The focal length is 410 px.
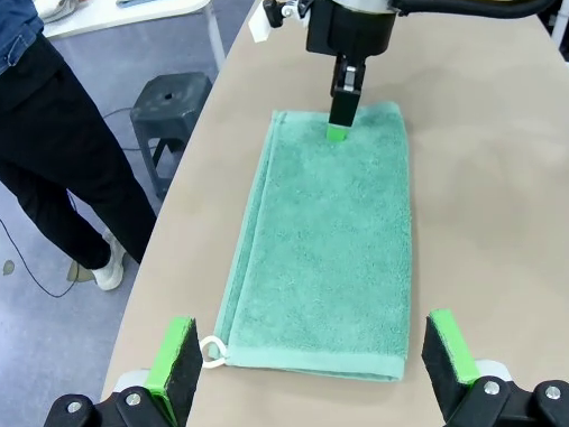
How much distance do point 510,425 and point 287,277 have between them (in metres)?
0.33

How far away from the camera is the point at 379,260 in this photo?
39.9cm

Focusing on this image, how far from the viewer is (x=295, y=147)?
1.652 feet

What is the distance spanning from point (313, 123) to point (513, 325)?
1.135ft

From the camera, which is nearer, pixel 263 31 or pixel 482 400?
pixel 482 400

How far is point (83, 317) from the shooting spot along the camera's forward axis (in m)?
1.40

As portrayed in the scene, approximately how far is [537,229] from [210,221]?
1.214ft

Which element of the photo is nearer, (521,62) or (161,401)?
(161,401)

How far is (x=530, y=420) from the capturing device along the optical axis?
7.9 centimetres

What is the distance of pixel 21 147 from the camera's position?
2.374ft

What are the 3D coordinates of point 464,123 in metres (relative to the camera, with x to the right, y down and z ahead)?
(0.238, -0.120, 0.497)

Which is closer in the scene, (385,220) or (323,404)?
(323,404)

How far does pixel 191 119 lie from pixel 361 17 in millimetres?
1057

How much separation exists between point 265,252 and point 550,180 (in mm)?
356

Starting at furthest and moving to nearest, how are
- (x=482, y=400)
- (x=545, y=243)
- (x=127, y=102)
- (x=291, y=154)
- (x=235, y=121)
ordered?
(x=127, y=102) → (x=235, y=121) → (x=291, y=154) → (x=545, y=243) → (x=482, y=400)

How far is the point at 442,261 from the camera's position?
389mm

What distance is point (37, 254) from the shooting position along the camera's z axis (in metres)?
1.60

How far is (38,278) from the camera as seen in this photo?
5.008 feet

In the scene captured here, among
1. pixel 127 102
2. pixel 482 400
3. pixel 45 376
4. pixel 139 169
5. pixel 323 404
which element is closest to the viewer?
pixel 482 400

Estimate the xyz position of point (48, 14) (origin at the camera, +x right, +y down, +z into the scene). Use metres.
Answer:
(-0.720, -0.594, 0.978)

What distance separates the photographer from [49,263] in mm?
1563

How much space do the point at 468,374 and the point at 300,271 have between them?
1.019 feet

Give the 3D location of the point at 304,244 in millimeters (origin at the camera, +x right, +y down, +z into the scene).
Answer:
(21, 33, 422)
